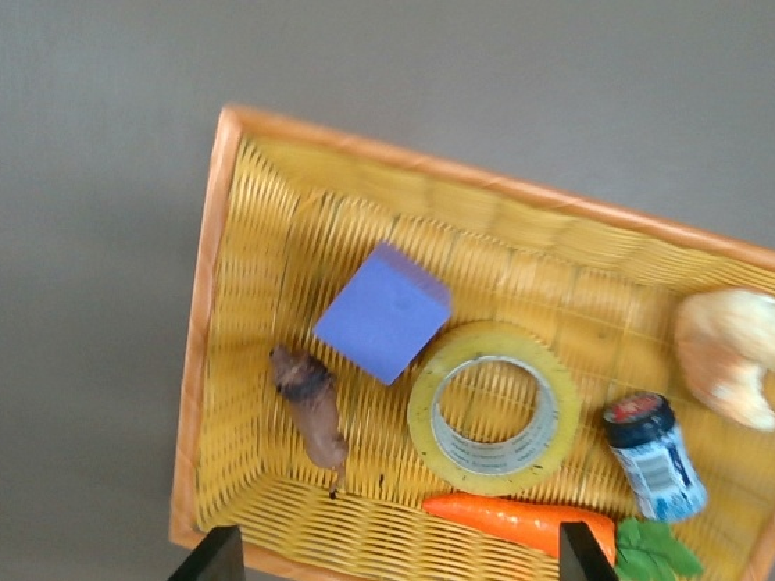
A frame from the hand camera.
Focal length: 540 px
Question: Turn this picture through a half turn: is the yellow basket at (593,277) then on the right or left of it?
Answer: left

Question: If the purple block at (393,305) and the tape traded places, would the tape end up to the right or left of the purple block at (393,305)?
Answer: left

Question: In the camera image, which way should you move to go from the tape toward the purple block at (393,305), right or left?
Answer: left

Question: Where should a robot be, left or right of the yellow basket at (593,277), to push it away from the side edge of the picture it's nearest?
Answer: right

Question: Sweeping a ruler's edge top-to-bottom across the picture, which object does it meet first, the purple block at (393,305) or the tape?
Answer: the purple block

